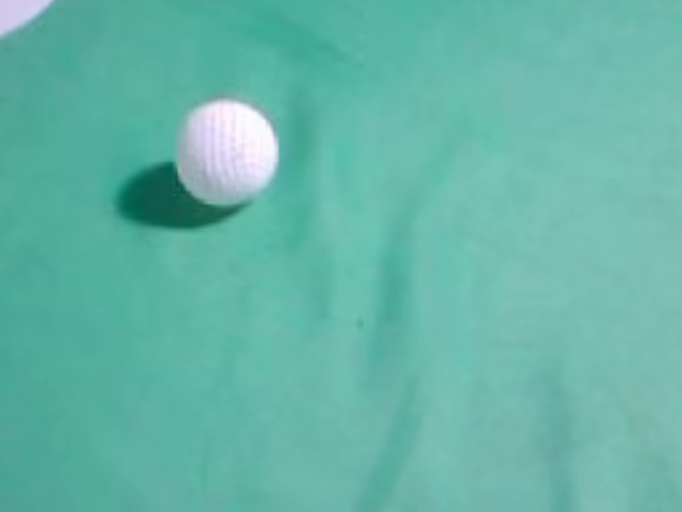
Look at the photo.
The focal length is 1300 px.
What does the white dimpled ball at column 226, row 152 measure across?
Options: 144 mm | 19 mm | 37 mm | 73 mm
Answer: 37 mm
